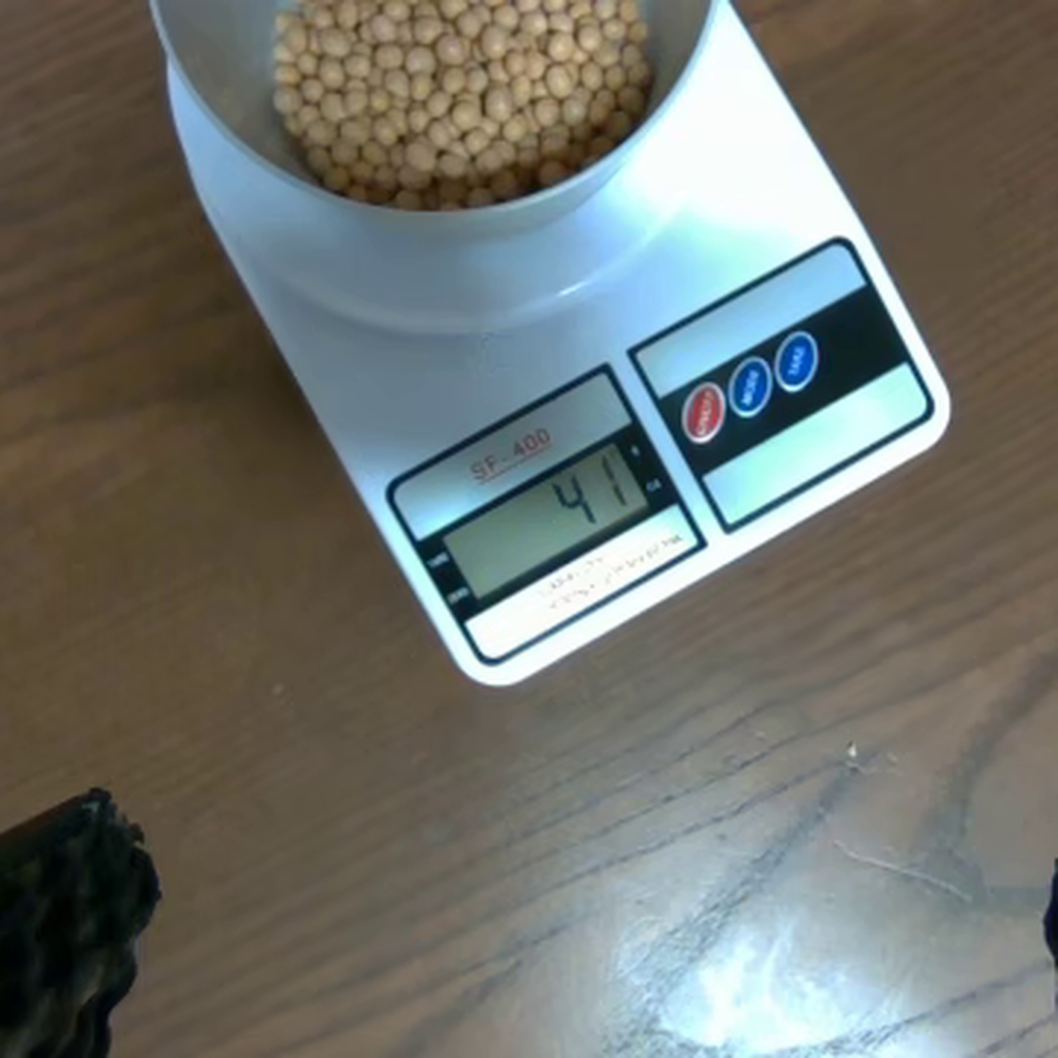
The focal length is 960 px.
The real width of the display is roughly 2 cm.
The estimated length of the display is 5 cm.
